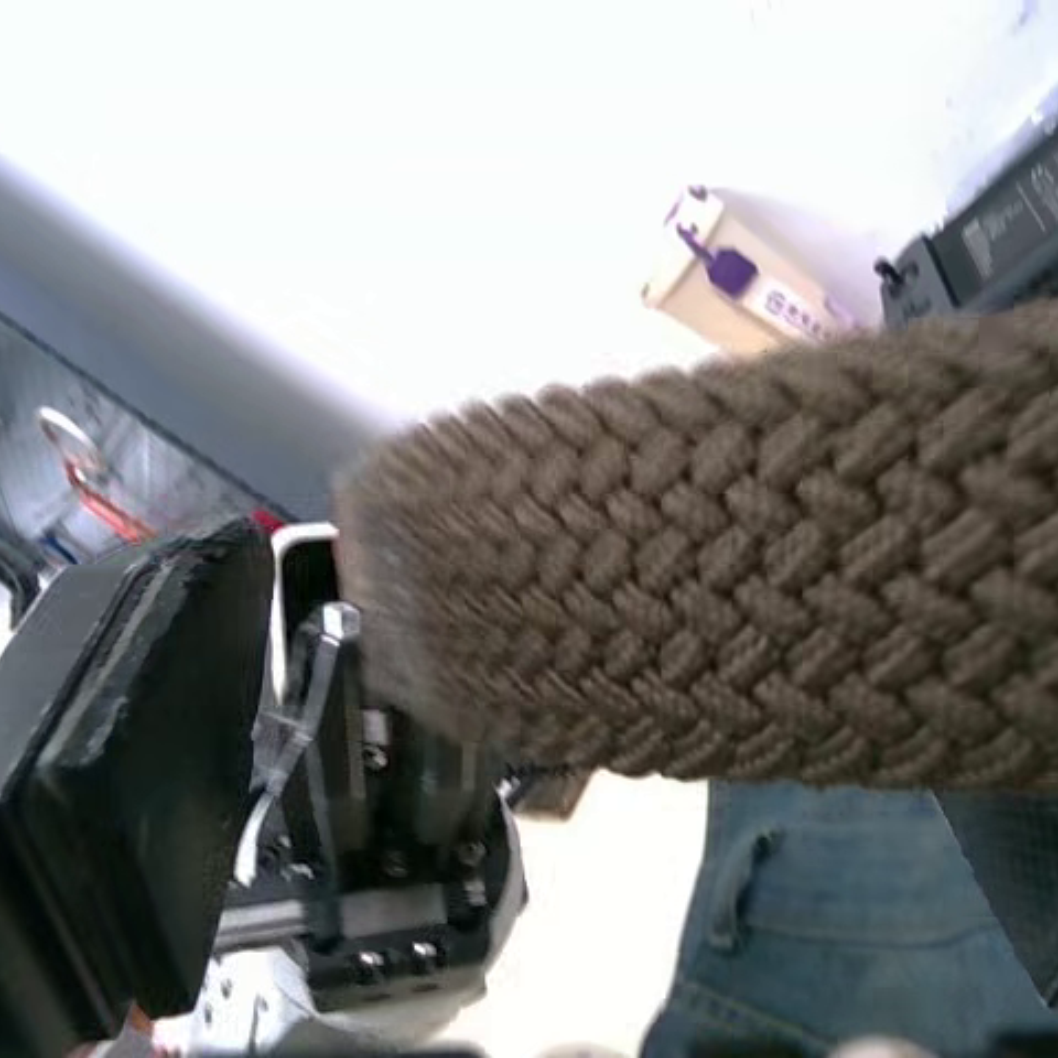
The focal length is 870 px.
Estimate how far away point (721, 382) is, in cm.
5.2
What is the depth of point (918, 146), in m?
0.558
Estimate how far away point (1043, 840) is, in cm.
6.7
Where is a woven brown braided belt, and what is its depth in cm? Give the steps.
Location: (567, 541)
Endpoints: (781, 353), (781, 776)
Size in the image = 776 - 353 = 423 px
Physical size ≈ 2.7 cm
Depth = focal length · physical size / size in the image = 870 · 2.7 / 423 = 5.6 cm
